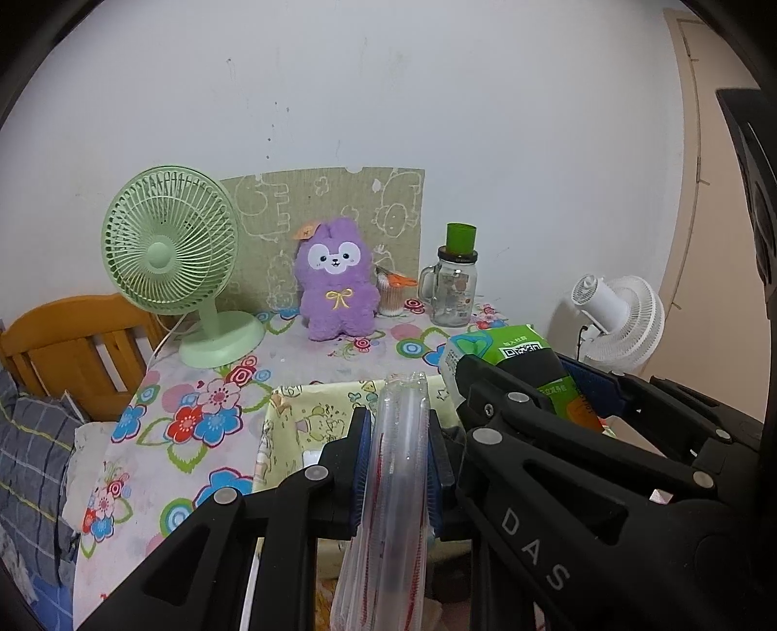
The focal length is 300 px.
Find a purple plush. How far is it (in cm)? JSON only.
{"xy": [333, 266], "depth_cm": 48.2}
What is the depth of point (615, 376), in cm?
10.2
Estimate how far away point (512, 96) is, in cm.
45.0
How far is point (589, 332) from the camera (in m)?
0.656
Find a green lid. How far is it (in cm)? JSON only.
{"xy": [460, 241], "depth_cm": 47.8}
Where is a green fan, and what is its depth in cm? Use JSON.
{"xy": [171, 224], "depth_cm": 26.9}
